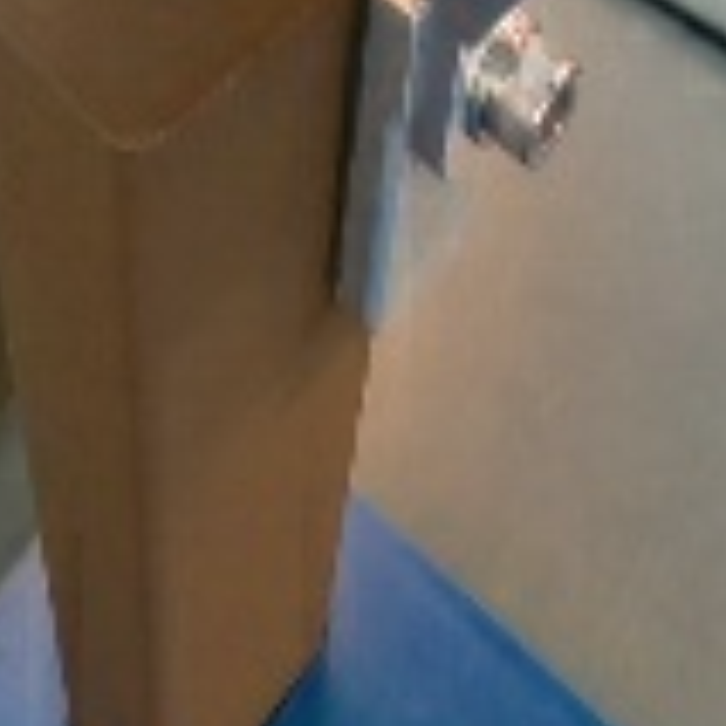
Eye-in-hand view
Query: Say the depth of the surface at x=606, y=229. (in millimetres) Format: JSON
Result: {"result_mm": 362}
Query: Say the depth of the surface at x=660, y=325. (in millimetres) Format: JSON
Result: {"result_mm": 345}
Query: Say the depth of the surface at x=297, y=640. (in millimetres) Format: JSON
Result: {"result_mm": 207}
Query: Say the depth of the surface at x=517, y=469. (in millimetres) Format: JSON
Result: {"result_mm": 314}
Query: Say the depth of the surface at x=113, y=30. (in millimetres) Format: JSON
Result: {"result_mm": 108}
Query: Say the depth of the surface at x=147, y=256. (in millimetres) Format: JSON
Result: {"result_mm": 109}
